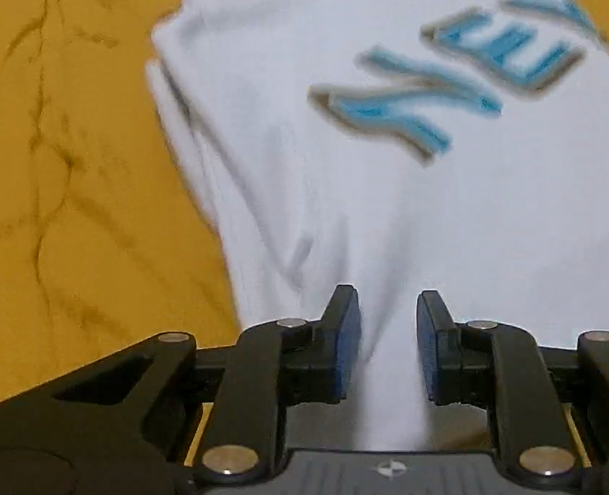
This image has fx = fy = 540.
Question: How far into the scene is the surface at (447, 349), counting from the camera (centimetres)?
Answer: 11 cm, roughly.

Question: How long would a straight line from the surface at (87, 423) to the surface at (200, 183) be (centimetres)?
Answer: I get 16 cm.

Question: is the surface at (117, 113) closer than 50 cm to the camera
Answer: Yes

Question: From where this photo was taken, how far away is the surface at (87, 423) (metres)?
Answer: About 0.07 m from the camera.

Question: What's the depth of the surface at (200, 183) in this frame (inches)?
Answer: Depth: 9 in.

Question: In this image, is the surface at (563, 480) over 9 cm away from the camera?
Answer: No

